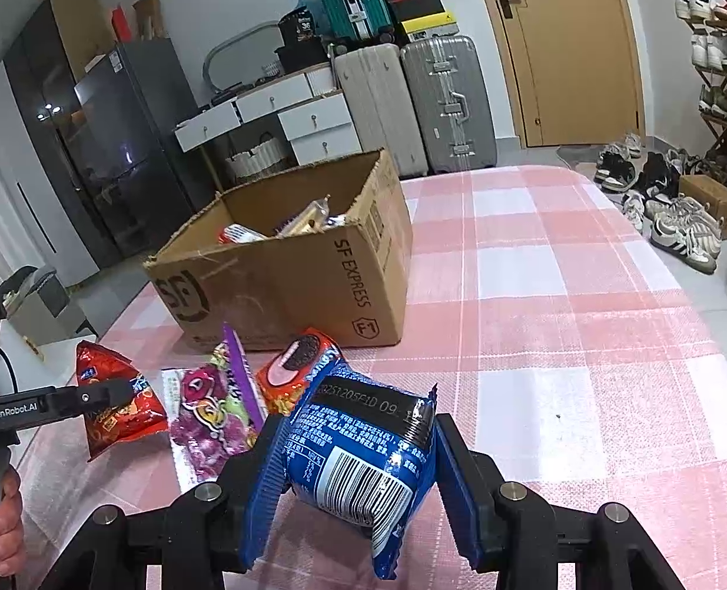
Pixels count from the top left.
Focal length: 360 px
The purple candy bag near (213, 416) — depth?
That's 0.223 metres.
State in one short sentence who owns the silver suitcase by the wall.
I can't tell from the photo who owns the suitcase.
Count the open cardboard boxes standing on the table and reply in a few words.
One open box
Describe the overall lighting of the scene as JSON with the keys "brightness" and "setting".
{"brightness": "bright", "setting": "indoor"}
